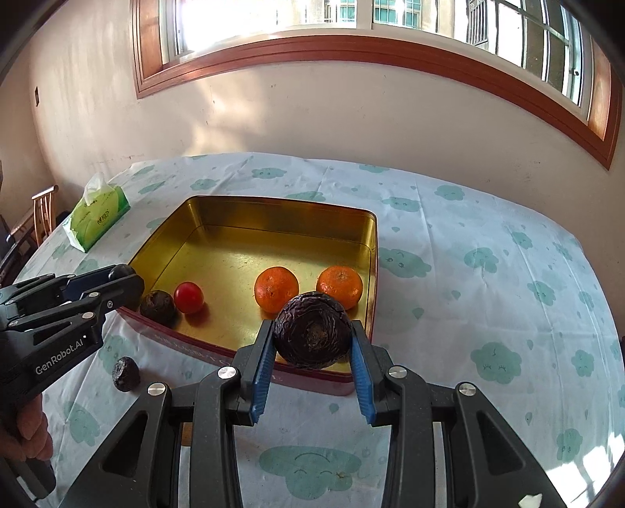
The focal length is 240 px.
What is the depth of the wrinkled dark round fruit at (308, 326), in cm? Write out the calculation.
Real size ~ 3.6 cm
Edges: (294, 297), (328, 366)
Size in pixels = sqrt((328 - 294)**2 + (366 - 297)**2) = 77 px
Depth = focal length * real size / size in pixels = 240 * 3.6 / 77 = 11.2 cm
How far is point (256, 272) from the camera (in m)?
0.253
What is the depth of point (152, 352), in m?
0.183
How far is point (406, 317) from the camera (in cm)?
21.1
